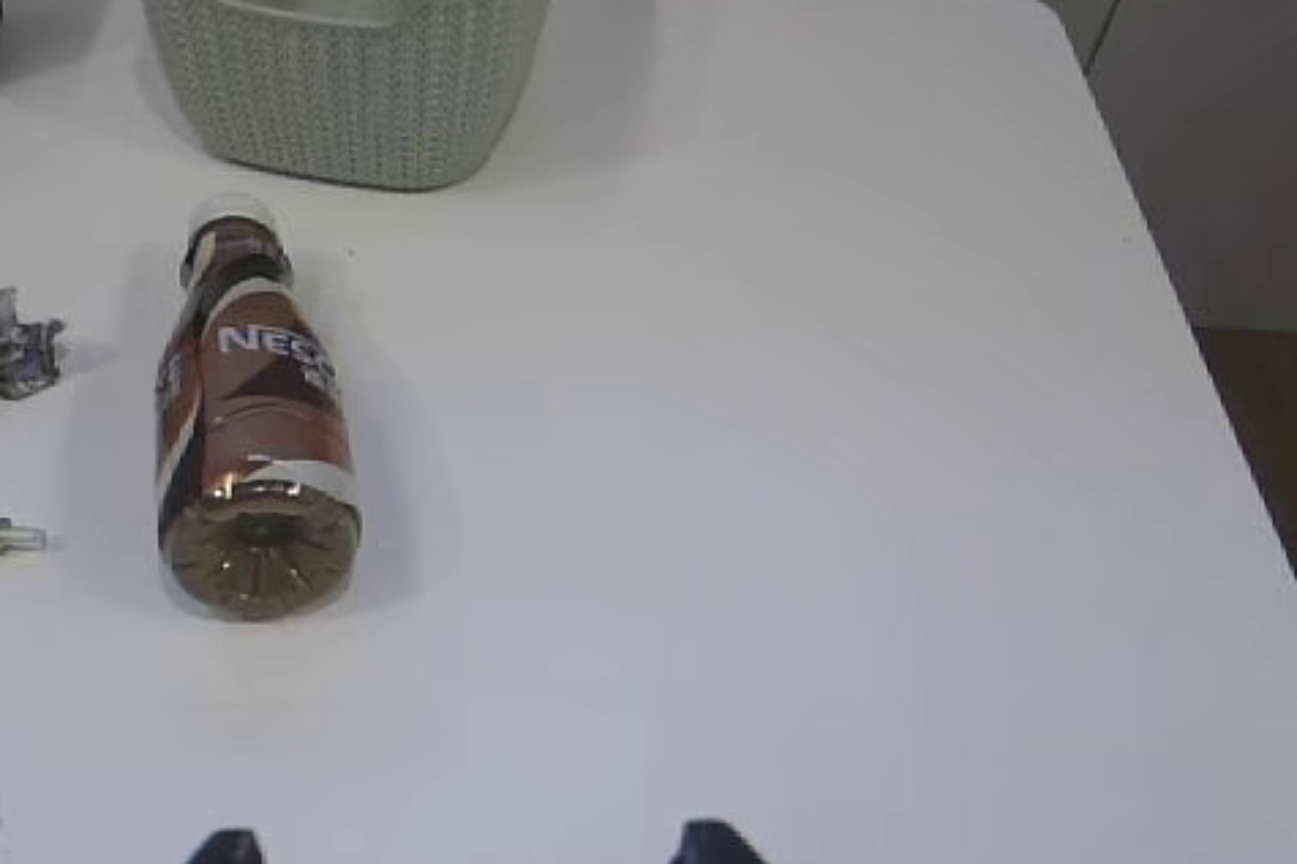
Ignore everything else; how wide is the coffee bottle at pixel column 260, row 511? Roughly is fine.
The width of the coffee bottle at pixel column 260, row 511 is 52 mm.

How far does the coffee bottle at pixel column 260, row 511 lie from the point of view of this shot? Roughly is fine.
From where the picture was taken, the coffee bottle at pixel column 260, row 511 is about 367 mm away.

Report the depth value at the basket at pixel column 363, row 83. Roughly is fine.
The basket at pixel column 363, row 83 lies at roughly 492 mm from the camera.

